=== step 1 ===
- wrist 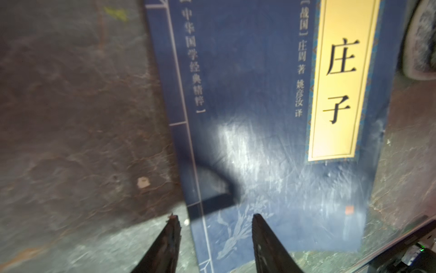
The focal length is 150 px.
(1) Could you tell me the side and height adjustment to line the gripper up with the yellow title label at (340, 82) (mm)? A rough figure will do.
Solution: right: 76, up: 73
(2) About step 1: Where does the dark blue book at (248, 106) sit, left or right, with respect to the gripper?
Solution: right
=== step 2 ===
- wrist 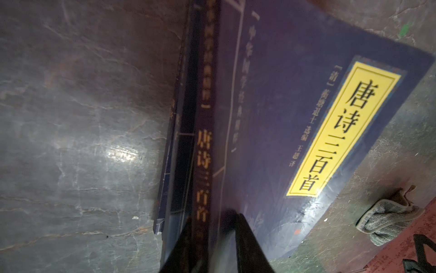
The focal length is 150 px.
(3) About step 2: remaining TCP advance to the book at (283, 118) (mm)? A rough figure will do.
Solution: 19
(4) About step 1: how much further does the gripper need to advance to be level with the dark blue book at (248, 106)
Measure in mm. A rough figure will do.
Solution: 26
